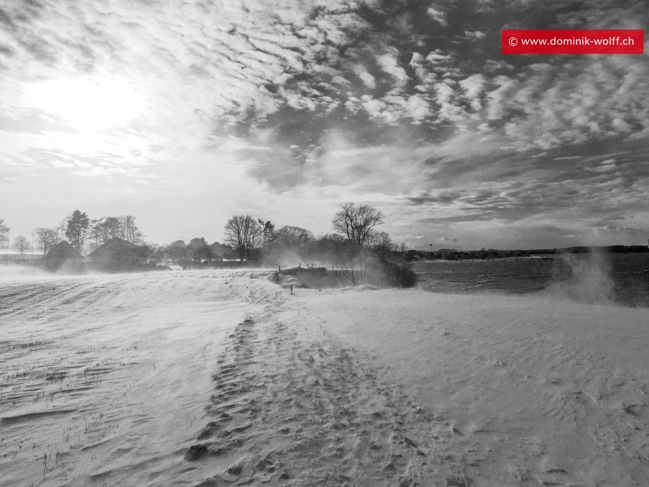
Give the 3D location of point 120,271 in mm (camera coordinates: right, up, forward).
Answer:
(-30664, -4366, 45286)

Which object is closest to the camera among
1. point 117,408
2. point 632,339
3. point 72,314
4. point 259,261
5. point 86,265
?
point 117,408

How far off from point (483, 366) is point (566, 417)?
2604mm

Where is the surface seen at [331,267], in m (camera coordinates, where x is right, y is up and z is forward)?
(1.16, -4.41, 54.84)

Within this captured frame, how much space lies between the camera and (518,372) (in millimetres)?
8951

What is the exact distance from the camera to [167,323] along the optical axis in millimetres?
14060

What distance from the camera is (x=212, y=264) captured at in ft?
202

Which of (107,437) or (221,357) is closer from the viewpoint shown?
(107,437)

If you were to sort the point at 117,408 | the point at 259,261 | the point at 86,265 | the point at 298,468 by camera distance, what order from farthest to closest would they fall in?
the point at 259,261
the point at 86,265
the point at 117,408
the point at 298,468

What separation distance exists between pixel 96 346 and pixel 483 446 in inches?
456

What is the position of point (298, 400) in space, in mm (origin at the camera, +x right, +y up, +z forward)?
(-560, -3417, 6565)

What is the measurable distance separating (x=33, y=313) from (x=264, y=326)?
595 inches

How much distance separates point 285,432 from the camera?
5.31m

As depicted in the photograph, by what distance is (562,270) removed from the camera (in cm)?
5725

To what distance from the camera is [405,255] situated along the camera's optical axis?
143 ft

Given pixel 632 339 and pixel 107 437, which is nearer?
pixel 107 437

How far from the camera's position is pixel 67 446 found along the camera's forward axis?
4.55 meters

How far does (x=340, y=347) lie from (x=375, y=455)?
5948mm

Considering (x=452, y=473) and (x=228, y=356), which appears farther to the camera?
(x=228, y=356)

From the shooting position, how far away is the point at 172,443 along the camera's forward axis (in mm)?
4778

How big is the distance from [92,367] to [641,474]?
1196 centimetres

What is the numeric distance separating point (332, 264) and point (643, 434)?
5010 centimetres

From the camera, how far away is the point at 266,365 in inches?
334
